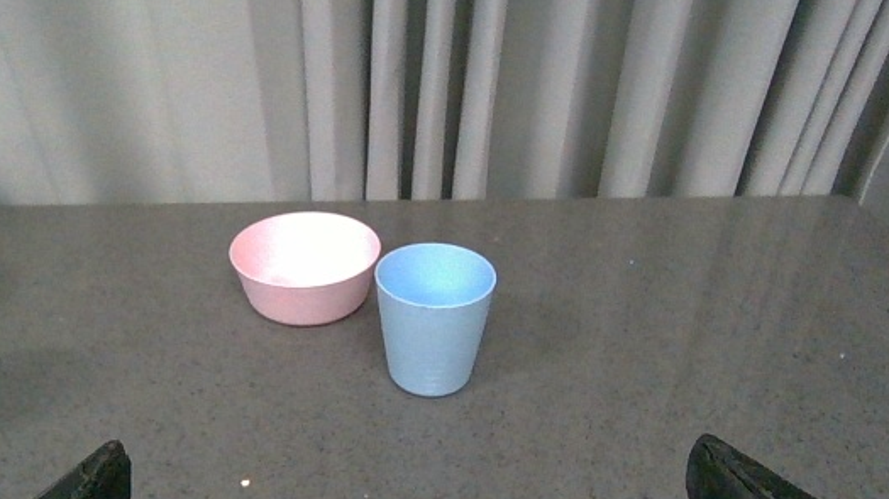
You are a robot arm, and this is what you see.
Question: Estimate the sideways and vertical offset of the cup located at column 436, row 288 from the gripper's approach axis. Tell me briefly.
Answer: Go 1.9 inches right and 6.0 inches down.

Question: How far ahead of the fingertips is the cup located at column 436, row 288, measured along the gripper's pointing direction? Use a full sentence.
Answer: The approach-axis offset between the TCP and the cup located at column 436, row 288 is 13.1 inches.

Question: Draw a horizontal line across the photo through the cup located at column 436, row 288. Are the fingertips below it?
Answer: Yes.

